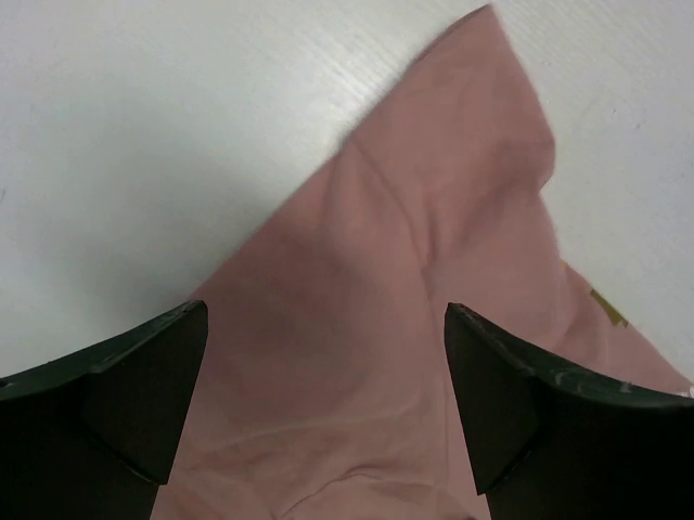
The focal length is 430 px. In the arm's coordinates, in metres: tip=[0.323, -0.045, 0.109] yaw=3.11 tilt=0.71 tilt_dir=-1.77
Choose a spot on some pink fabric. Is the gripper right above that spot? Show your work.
Pink fabric: at (323, 416)
Going straight down, the gripper lands at: (308, 261)
Error right in the image ≈ 0.007 m
Error up in the image ≈ -0.092 m
Image right, in the arm's axes = (cos(yaw), sin(yaw)) = (cos(3.11), sin(3.11)) = (-1.000, 0.032)
Image up, in the arm's axes = (-sin(yaw), cos(yaw)) = (-0.032, -1.000)
Move = error right × image right + error up × image up = 0.007 × (-1.000, 0.032) + (-0.092) × (-0.032, -1.000) = (-0.004, 0.092) m
New position = tip + move = (0.323, -0.045) + (-0.004, 0.092) = (0.319, 0.047) m
Length of the move = √((-0.004)² + 0.092²) = 0.092 m
Lined up (within 0.02 m)? 0.092 ≥ 0.02, so no
